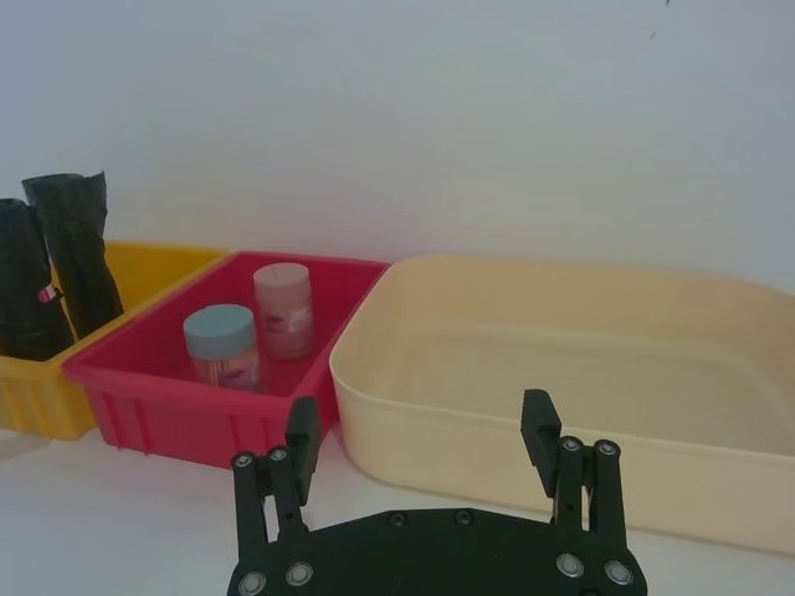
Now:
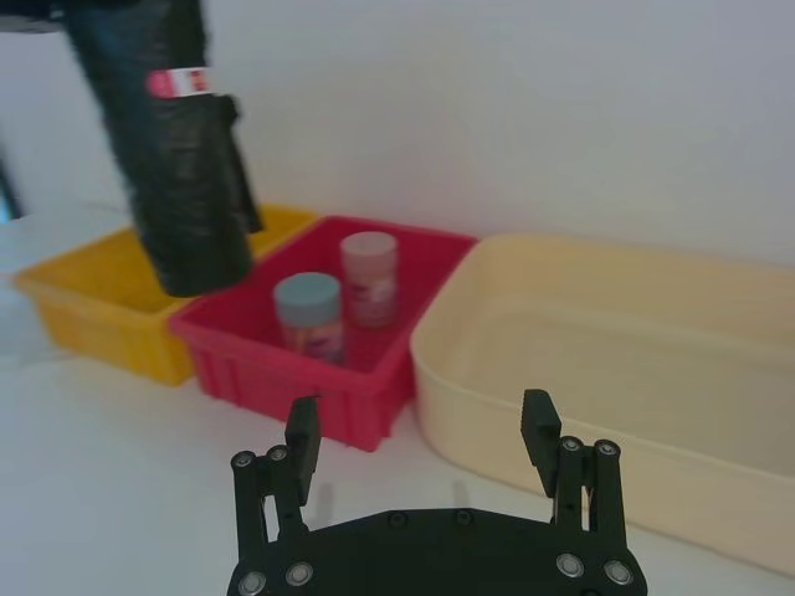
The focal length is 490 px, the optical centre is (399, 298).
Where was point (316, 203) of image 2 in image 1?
[224, 238]
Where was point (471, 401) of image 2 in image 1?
[395, 414]
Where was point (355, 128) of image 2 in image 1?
[261, 161]
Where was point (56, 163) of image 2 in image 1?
out of view
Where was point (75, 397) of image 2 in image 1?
out of view
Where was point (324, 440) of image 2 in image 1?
hidden
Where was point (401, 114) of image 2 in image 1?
[306, 146]
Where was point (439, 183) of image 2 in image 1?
[348, 211]
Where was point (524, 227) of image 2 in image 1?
[433, 250]
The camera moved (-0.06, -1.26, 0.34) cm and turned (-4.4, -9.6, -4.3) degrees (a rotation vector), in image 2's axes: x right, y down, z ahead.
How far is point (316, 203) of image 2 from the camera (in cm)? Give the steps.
Same point in image 1: (224, 238)
Lens distortion: small
Without the rotation = (224, 238) rotated by (4.4, 9.6, 4.3) degrees = (317, 193)
Parallax in y = 193 - 203 = -10 px
Pixels from centre = 193 - 298 = -105 px
Depth = (focal length × move down - pixels from centre × move ahead) / parallax = (490 × (-1.26) - (-105) × 0.34) / (-10) = (-617.4 - (-35.7)) / (-10) = -581.7 / (-10) = 58.2 cm
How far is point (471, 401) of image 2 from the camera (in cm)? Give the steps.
Same point in image 1: (395, 414)
Lens distortion: small
Without the rotation = (395, 414) rotated by (4.4, 9.6, 4.3) degrees = (470, 378)
Parallax in y = 378 - 401 = -23 px
Pixels from centre = 378 - 298 = 80 px
Depth = (focal length × move down - pixels from centre × move ahead) / parallax = (490 × (-1.26) - 80 × 0.34) / (-23) = (-617.4 - 27.2) / (-23) = -644.6 / (-23) = 28.0 cm
